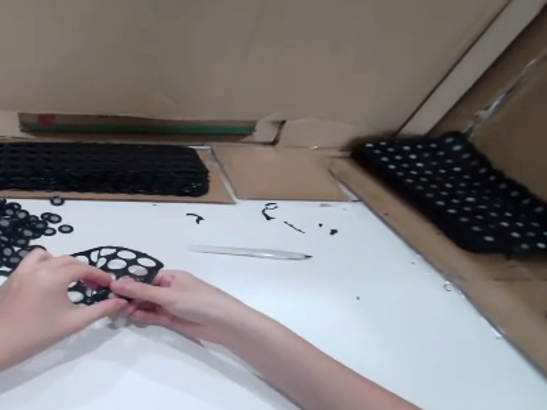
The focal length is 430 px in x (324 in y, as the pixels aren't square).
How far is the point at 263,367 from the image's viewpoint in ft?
1.169

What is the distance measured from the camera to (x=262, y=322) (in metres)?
0.350

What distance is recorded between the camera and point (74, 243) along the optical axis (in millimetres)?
458

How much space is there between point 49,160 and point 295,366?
0.442 m

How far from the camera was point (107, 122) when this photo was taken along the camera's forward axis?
70.2 cm

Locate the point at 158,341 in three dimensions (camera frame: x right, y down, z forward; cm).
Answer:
(-9.5, 16.7, 37.8)

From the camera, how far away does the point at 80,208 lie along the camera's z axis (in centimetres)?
52.6

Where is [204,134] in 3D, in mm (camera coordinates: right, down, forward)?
(-118, -162, 807)

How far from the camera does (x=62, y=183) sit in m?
0.530

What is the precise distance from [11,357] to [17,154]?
398 millimetres

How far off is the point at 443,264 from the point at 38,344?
0.520 meters

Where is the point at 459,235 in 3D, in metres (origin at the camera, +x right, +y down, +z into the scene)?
(0.222, 0.062, 0.695)

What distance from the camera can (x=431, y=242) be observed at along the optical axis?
68.1cm

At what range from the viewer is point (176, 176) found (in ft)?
1.968

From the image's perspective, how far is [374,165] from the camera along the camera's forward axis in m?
0.821

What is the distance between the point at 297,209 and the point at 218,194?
0.114m
